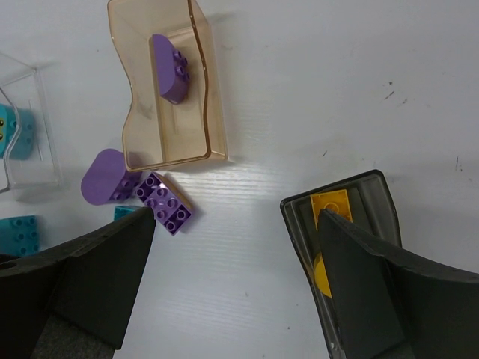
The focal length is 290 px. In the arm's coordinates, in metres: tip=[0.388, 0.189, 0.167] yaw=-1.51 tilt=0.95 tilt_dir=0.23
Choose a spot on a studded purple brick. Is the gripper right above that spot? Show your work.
Studded purple brick: pixel (157, 192)
Going straight down, the gripper lands at: (275, 205)
Error right in the image: about -0.117 m
Error up in the image: about 0.012 m
Image right, in the arm's axes = (cos(yaw), sin(yaw)) = (cos(-1.51), sin(-1.51)) = (0.061, -0.998)
Image up, in the arm's axes = (-sin(yaw), cos(yaw)) = (0.998, 0.061)
Move = error right * image right + error up * image up = -0.117 * (0.061, -0.998) + 0.012 * (0.998, 0.061) = (0.005, 0.117) m
Goal = tip + move = (0.388, 0.189) + (0.005, 0.117) = (0.393, 0.306) m
Length of the move = sqrt(0.005^2 + 0.117^2) = 0.117 m
Lined up (within 0.02 m)? 0.117 >= 0.02, so no
